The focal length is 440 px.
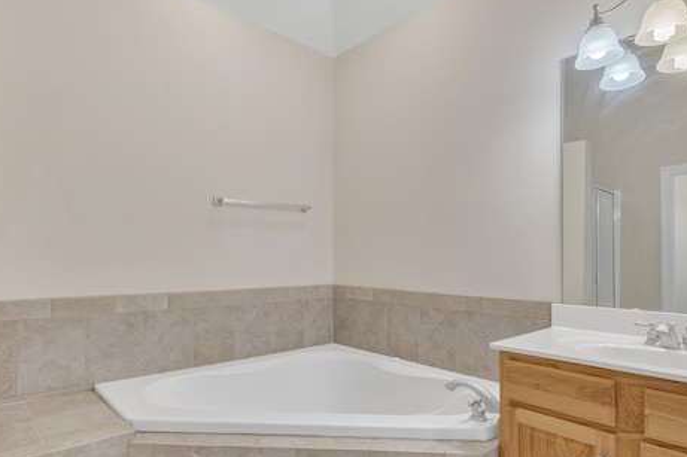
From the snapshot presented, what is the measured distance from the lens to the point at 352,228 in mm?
2806

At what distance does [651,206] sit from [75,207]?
2391 millimetres

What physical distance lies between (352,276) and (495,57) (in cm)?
143

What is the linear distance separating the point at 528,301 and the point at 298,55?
1959 mm

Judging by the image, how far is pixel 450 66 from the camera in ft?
7.83

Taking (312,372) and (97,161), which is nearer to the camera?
(97,161)

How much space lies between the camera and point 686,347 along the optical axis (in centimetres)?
146

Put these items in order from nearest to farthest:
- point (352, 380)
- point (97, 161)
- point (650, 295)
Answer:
point (650, 295) < point (97, 161) < point (352, 380)

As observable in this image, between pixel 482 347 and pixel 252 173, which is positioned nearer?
pixel 482 347

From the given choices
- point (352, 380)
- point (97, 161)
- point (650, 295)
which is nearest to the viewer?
point (650, 295)

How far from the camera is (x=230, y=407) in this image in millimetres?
2165

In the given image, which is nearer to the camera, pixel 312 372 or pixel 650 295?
pixel 650 295

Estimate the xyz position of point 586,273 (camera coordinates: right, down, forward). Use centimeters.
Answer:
(101, 19, 185)

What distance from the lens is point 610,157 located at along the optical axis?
186 cm

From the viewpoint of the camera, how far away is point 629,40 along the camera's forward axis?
181 cm

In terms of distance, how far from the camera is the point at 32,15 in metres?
1.91

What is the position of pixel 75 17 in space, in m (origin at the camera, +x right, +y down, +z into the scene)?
(-1.19, -0.93, 2.02)

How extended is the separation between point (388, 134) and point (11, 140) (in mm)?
1827

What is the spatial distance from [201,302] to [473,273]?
140cm

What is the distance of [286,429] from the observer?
1475 millimetres

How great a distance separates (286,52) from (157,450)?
2.25 m

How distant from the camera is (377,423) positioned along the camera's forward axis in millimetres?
1489

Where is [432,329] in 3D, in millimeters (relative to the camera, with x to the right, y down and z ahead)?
(472, 541, 2331)
